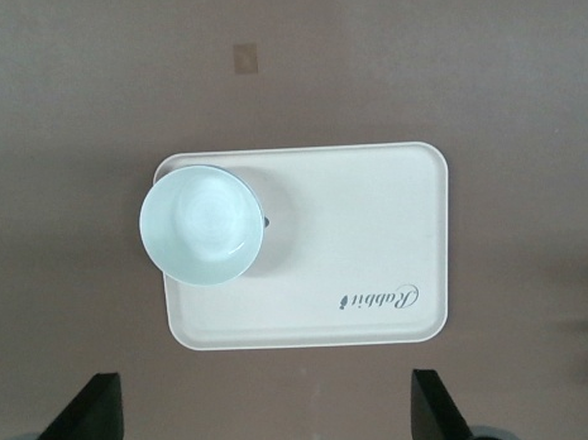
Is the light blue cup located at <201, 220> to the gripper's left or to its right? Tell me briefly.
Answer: For the light blue cup located at <201, 220>, it's left.
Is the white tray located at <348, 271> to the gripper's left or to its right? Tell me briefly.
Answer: For the white tray, it's right.
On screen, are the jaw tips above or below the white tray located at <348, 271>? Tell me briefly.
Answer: The jaw tips appear below the white tray located at <348, 271> in the photo.
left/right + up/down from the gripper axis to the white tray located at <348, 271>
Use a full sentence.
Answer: The gripper should go 62 mm to the right and 53 mm down.
